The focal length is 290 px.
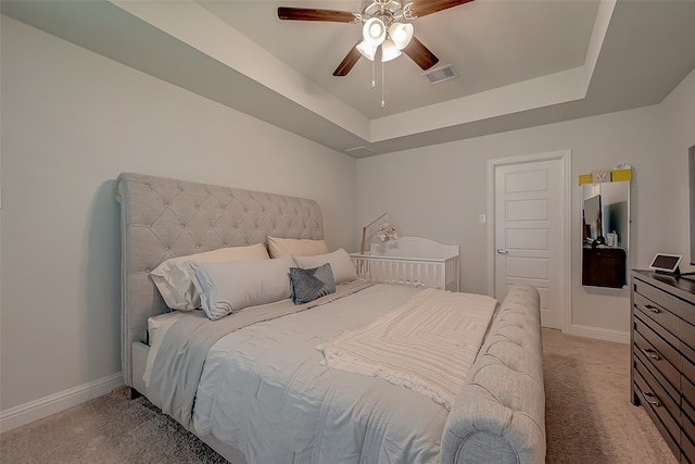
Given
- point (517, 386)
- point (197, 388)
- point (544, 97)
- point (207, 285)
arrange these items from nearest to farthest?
point (517, 386) → point (197, 388) → point (207, 285) → point (544, 97)

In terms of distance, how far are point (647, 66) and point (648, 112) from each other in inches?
37.8

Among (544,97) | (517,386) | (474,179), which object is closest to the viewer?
(517,386)

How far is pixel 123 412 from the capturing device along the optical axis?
1734 millimetres

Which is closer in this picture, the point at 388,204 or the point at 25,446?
the point at 25,446

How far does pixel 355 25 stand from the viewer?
2.03 m

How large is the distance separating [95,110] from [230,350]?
6.00 feet

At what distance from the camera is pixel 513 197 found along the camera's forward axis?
3.37 meters

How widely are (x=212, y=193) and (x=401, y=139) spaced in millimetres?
2299

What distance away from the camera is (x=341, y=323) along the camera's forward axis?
1622mm

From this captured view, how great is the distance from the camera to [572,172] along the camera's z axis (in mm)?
3014

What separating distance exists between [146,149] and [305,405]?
2.12m

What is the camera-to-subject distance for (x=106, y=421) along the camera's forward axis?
1.66m

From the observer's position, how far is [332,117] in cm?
299

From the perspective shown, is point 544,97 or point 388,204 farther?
point 388,204

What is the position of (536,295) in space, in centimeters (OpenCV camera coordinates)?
(131, 44, 200)

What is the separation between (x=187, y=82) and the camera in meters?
2.21

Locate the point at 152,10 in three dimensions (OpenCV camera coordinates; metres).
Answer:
(-1.10, -1.25, 1.62)

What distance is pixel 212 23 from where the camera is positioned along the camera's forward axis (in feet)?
6.29

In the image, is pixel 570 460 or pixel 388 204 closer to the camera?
pixel 570 460

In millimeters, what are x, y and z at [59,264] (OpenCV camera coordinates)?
(-1748, 198, 1751)

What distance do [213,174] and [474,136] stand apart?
2.93 m

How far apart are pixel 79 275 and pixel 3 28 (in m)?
1.41
